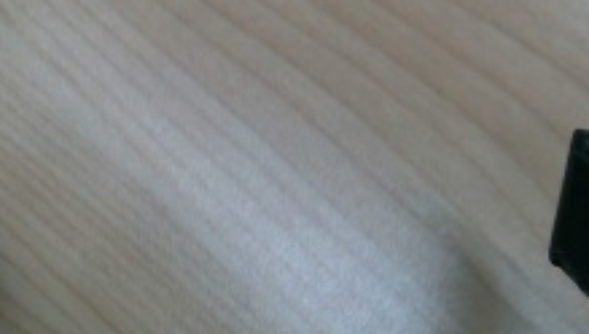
Input: For my depth test, please say which of the spot at (539, 224) and the spot at (584, 17) is the farther object.
Output: The spot at (584, 17).
Input: I'd like to know the distance between the spot at (192, 327) and the spot at (297, 55).
Output: 6.4 cm.
Input: Tell me how far into the scene the spot at (192, 327) sits, measured from the camera.
Output: 11.0 cm.
Input: What's the depth of the spot at (92, 136) in this frame?
Output: 12.2 cm.
